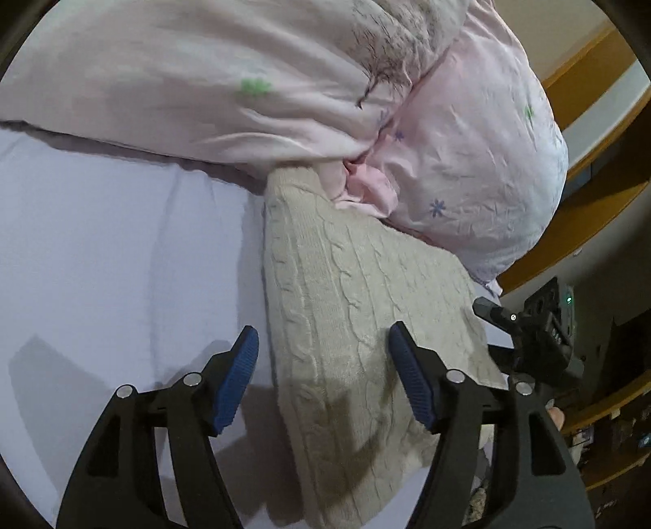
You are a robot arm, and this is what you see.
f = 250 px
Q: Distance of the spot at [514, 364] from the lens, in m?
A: 0.215 meters
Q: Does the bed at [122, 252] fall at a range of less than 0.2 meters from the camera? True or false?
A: true
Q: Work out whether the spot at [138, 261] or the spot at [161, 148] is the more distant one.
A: the spot at [161, 148]
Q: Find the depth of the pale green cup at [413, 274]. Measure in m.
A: not in this picture
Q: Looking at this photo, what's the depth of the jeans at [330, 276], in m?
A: no jeans visible
